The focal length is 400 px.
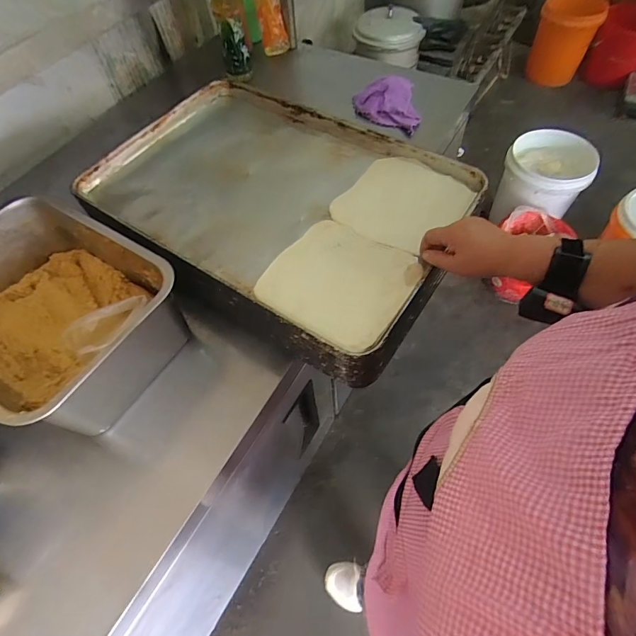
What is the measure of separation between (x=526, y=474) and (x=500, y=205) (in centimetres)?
154.1

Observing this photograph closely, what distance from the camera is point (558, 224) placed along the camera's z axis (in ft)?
4.885

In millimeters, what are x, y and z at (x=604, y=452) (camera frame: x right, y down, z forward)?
(148, 70, 205)

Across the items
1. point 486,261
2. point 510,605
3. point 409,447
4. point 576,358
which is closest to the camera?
point 510,605

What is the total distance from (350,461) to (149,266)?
1001 millimetres

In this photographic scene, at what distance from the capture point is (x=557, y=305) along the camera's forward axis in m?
0.454

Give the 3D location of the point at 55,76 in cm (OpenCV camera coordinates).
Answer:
(-58.1, -53.5, 87.7)

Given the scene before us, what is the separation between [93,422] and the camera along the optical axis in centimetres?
55.4

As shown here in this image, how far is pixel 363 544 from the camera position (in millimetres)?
1238

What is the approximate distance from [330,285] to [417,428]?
943 millimetres

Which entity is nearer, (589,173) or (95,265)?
(95,265)

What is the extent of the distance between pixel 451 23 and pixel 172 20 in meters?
1.485

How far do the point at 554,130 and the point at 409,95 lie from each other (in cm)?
98.3

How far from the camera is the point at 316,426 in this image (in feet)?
3.331

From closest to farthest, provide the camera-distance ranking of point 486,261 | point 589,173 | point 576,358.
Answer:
point 576,358 < point 486,261 < point 589,173

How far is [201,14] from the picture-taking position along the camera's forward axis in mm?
1132

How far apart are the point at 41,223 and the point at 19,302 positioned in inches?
5.32

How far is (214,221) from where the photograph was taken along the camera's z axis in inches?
24.93

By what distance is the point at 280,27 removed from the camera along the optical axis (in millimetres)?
1071

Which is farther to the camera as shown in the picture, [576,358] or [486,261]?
[486,261]

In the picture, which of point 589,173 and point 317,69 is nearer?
point 317,69

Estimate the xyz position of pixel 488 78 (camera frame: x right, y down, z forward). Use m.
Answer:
(0.920, -1.291, 2.142)

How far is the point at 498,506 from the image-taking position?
242 millimetres
